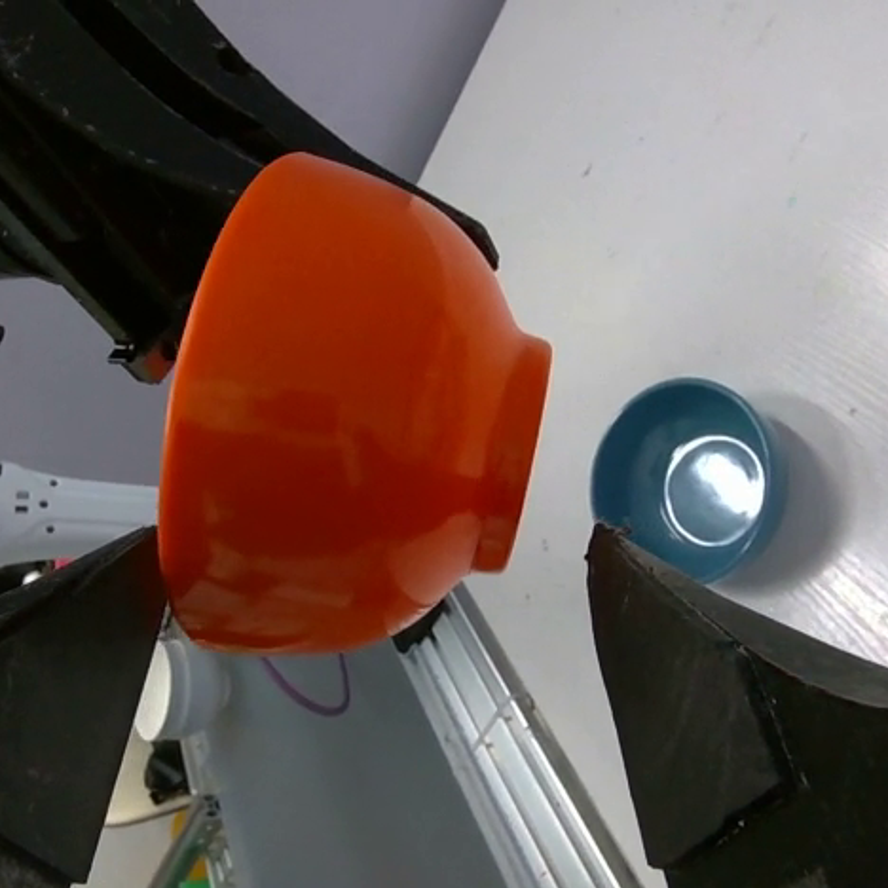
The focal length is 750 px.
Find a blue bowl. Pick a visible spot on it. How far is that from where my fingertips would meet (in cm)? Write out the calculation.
Where the fingertips would meet: pixel (374, 544), depth ~ 14.9 cm
Blue bowl: pixel (687, 475), depth ~ 44.7 cm
Forward = object depth - fingertip depth = 44.7 - 14.9 = 29.8 cm
Right of the fingertips ~ 17.7 cm
Down from the fingertips ~ -0.4 cm
Straight-line distance = sqrt(forward**2 + right**2 + down**2) = sqrt(29.8**2 + 17.7**2 + (-0.4)**2) = 34.7 cm
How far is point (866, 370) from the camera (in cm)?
37.6
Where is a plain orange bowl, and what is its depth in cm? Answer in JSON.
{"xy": [359, 384], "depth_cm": 12.2}
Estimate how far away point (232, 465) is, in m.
0.118
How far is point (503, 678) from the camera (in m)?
0.555
